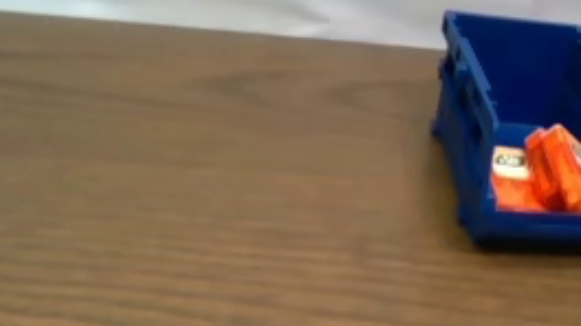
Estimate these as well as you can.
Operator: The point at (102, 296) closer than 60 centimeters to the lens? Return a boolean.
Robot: true
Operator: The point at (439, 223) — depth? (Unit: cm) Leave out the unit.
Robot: 40.8
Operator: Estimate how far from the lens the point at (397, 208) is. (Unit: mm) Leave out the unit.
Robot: 419
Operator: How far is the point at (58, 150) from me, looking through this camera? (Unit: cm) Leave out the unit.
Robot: 44.8
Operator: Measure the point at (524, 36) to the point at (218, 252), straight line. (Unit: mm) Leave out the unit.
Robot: 251
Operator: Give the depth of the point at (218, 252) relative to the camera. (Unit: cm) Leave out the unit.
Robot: 37.8
